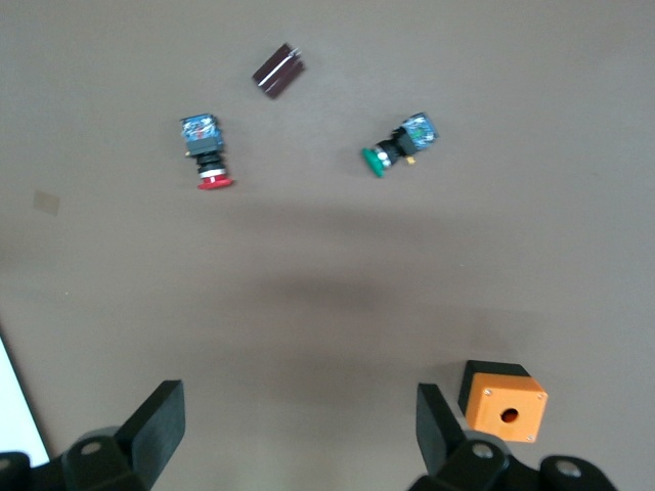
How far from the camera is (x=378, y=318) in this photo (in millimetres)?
508

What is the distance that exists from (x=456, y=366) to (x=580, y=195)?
10.32 inches

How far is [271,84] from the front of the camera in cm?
41.8

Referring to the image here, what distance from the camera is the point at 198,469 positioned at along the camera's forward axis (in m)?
0.569

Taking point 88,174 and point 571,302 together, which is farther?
point 571,302

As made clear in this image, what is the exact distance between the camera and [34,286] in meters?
0.499

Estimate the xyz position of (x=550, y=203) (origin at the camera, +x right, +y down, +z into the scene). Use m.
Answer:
(0.263, -0.053, 0.470)

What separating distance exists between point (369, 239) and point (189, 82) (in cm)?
27.3

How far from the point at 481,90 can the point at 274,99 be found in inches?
9.09

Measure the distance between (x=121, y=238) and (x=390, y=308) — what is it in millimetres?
345

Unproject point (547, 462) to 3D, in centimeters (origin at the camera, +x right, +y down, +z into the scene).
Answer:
(5.5, 5.5, 10.0)

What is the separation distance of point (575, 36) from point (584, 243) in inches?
9.31

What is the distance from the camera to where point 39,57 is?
0.433m

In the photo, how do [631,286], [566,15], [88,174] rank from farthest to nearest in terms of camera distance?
1. [631,286]
2. [88,174]
3. [566,15]

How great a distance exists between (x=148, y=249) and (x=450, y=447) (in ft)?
1.500

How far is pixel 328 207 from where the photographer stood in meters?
0.472

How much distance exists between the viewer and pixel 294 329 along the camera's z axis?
513 millimetres

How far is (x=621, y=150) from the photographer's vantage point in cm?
45.4

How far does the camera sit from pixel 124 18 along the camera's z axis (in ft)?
1.385

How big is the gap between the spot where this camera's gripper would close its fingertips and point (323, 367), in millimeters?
376

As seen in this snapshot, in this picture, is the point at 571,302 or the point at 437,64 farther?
the point at 571,302

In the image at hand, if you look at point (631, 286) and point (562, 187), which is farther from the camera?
point (631, 286)

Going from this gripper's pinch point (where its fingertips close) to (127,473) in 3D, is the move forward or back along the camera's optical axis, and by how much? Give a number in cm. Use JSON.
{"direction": "back", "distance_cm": 6.8}

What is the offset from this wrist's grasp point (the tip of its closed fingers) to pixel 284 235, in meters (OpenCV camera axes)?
(-0.045, -0.073, 0.318)

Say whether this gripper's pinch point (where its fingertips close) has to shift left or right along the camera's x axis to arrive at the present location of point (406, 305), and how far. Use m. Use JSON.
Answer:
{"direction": "right", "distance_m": 0.108}

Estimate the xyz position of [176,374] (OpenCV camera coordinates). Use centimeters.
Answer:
(-20.7, 17.2, 53.0)

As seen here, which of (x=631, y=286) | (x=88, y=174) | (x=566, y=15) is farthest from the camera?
(x=631, y=286)
